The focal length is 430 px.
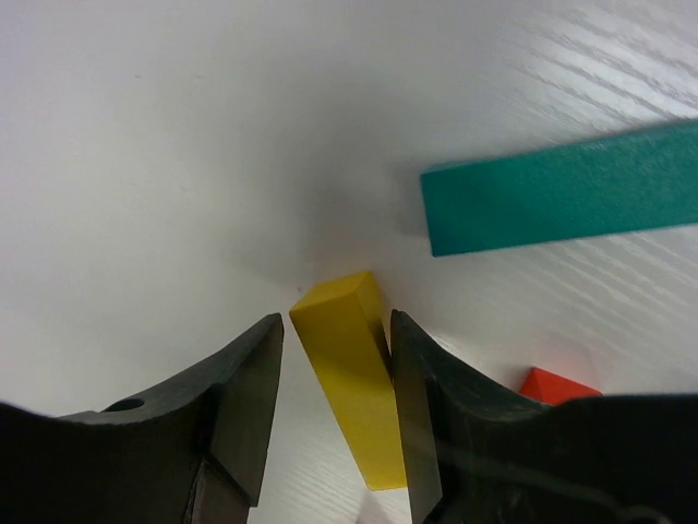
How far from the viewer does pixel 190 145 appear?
162mm

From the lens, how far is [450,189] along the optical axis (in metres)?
0.117

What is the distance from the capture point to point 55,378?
226mm

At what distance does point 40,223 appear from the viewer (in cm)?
19.5

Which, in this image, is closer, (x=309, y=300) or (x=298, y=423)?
(x=309, y=300)

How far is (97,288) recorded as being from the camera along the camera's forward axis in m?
0.197

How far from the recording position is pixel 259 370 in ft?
0.331

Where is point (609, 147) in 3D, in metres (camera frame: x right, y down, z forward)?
(0.063, -0.029, 0.104)

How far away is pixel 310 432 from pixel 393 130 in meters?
0.131

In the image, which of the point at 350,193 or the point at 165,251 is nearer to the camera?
the point at 350,193

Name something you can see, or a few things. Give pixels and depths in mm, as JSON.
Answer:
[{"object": "table", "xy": [132, 131], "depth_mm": 167}, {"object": "teal bar", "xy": [556, 201], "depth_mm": 111}, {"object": "yellow bar", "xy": [354, 405], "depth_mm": 143}]

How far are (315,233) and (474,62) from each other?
76 mm

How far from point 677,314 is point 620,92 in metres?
0.071

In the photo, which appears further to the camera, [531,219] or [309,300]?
[309,300]

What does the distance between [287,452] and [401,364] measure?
0.409ft

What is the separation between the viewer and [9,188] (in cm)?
19.3

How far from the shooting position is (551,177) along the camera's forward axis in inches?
4.31

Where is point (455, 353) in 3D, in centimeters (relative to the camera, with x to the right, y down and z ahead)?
(3.8, 3.2, 15.8)
